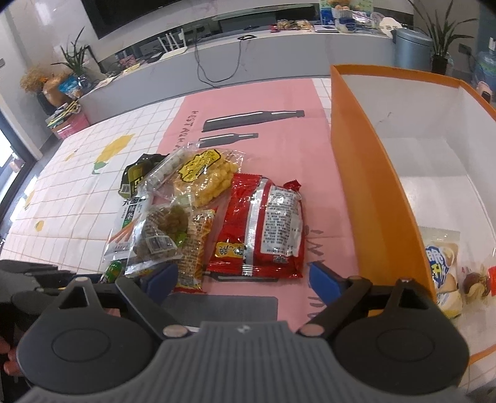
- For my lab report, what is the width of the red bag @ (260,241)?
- About 3.1 inches.
